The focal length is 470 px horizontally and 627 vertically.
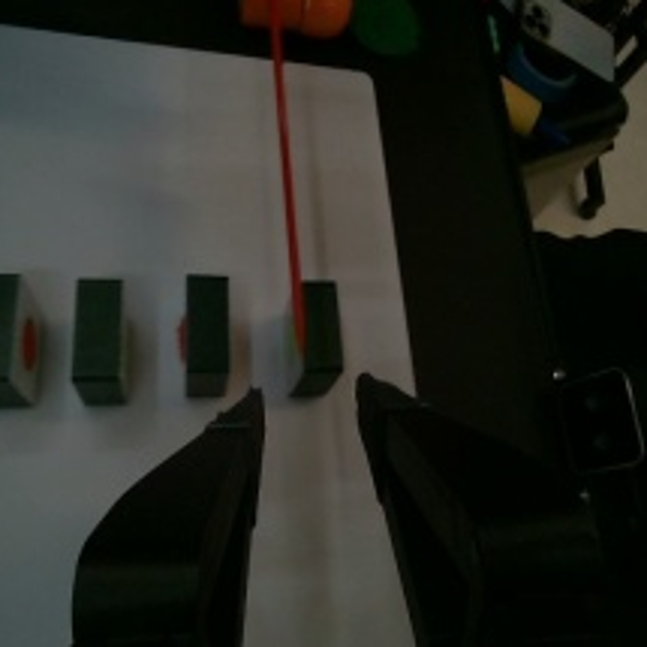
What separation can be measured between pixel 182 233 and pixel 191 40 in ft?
0.332

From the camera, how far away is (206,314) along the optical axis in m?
0.199

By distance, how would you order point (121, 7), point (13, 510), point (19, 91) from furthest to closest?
point (121, 7)
point (19, 91)
point (13, 510)

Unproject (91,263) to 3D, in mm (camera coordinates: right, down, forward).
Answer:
(-115, -22, 224)

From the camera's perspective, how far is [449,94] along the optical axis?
32.2cm

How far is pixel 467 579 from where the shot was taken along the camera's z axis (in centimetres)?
7.7

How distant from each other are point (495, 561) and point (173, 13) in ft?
0.969

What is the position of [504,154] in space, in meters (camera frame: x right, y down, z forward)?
(0.122, -0.085, 0.319)

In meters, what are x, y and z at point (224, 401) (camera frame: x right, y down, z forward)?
(-0.048, 0.029, 0.223)

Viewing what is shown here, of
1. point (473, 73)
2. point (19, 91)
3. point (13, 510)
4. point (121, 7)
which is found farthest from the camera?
point (473, 73)

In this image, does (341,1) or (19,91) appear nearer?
(19,91)

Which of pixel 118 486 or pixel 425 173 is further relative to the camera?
pixel 425 173

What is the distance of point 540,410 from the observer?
0.271 metres

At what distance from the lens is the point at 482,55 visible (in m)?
0.342

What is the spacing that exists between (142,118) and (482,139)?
0.714 ft

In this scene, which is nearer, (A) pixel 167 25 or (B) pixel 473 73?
(A) pixel 167 25

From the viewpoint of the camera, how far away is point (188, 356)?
0.192 m

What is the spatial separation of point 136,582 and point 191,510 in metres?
0.013

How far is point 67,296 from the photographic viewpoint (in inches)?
8.54

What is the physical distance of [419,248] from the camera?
280 mm

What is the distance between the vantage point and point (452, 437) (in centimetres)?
9.9

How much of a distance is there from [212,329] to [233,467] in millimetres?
111

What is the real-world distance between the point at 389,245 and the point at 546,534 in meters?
0.208
